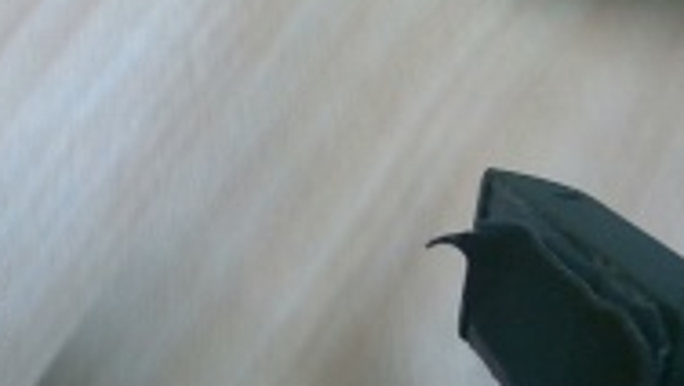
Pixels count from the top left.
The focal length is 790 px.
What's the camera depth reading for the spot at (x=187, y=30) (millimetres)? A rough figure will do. 142 millimetres
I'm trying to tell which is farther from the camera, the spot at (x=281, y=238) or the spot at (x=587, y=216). the spot at (x=281, y=238)
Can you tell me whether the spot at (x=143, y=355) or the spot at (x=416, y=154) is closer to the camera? the spot at (x=143, y=355)
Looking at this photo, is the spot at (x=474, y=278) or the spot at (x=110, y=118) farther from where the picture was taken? the spot at (x=110, y=118)
